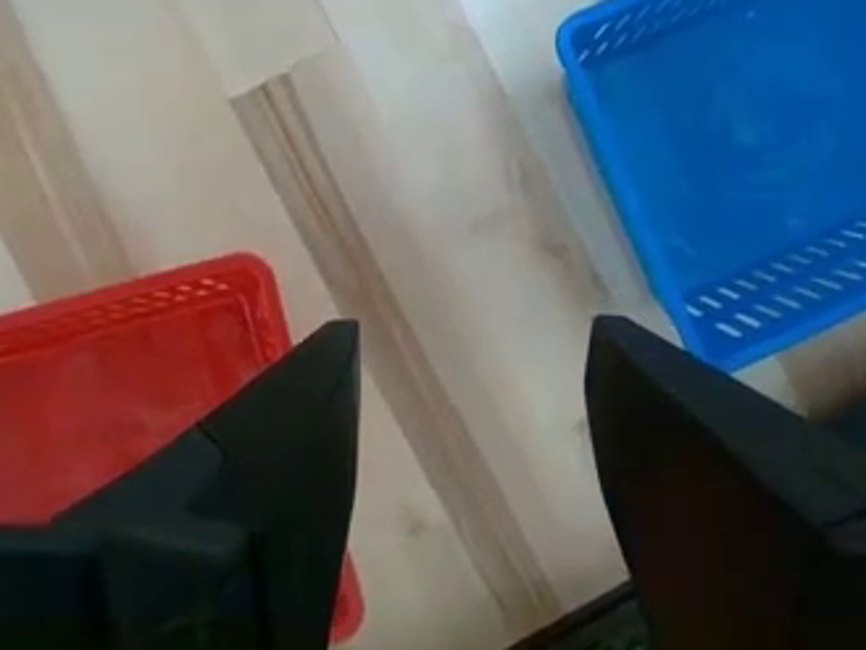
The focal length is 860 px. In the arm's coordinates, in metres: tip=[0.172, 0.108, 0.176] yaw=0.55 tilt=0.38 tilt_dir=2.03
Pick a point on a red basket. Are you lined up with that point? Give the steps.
Red basket: at (6, 427)
Where the gripper would land: (410, 274)
Error right in the image ≈ -0.139 m
Error up in the image ≈ -0.052 m
Image right, in the arm's axes = (cos(yaw), sin(yaw)) = (cos(0.55), sin(0.55)) = (0.853, 0.523)
Image up, in the arm's axes = (-sin(yaw), cos(yaw)) = (-0.523, 0.853)
Move = error right × image right + error up × image up = -0.139 × (0.853, 0.523) + (-0.052) × (-0.523, 0.853) = (-0.091, -0.117) m
Goal = tip + move = (0.172, 0.108) + (-0.091, -0.117) = (0.081, -0.009) m
Distance to move = √((-0.091)² + (-0.117)²) = 0.148 m
Lined up (within 0.02 m)? 0.148 ≥ 0.02, so no
